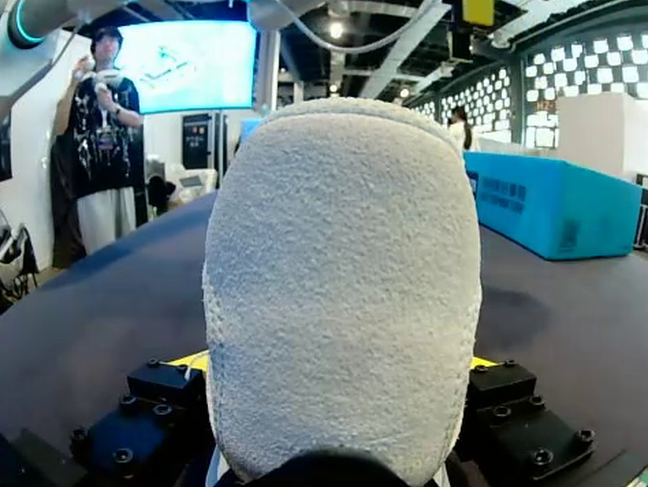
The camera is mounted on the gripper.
Q: Does the spot at pixel (x=524, y=345) lie farther from the camera than the spot at pixel (x=311, y=133)?
A: yep
Q: What depth would a depth sensor at the camera report for the spot at pixel (x=388, y=25)? Answer in cm. Answer in a sentence.
A: The spot at pixel (x=388, y=25) sits 490.1 cm from the camera.
Q: 3 cm: is the white shoe near (x=342, y=289) farther than that from the camera?
A: yep
Q: What distance separates the white shoe near (x=342, y=289) from the spot at pixel (x=311, y=133)? Answer in cm. Answer in a sentence.
A: The segment joining the white shoe near (x=342, y=289) and the spot at pixel (x=311, y=133) has a length of 3.6 cm.
Q: Okay, how far behind the spot at pixel (x=125, y=404) does the spot at pixel (x=120, y=181) sit? Answer in cm. Answer in a sentence.
A: Measured from the camera, the spot at pixel (x=120, y=181) sits behind the spot at pixel (x=125, y=404) by 101.1 cm.
Q: Seen from the camera, which is farther off, the spot at pixel (x=510, y=56) or the spot at pixel (x=565, y=364)? Answer in a sentence.
A: Between the spot at pixel (x=510, y=56) and the spot at pixel (x=565, y=364), the object deeper in the scene is the spot at pixel (x=510, y=56).
